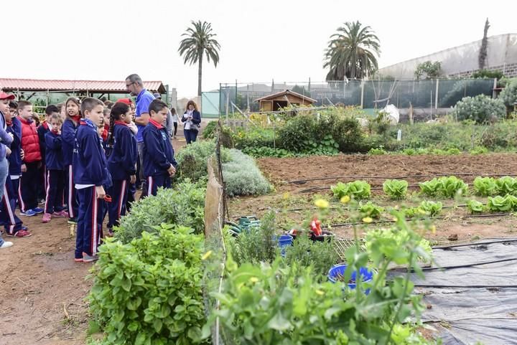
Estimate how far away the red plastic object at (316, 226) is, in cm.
463.7
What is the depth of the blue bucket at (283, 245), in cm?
445.3
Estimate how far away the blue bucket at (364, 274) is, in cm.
357.8
